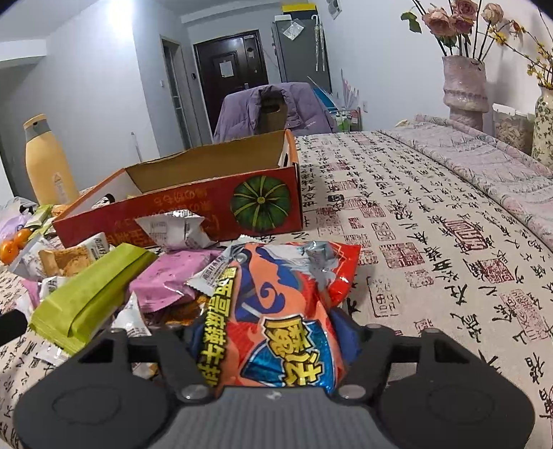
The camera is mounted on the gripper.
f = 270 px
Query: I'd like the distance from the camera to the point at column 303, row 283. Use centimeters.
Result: 12.9cm
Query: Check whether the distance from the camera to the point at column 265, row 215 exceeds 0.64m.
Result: No
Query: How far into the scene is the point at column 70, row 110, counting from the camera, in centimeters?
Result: 228.1cm
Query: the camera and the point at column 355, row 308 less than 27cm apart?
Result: Yes
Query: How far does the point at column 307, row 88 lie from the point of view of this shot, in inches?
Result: 46.6in
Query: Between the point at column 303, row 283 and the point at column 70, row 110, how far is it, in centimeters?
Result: 360.4cm
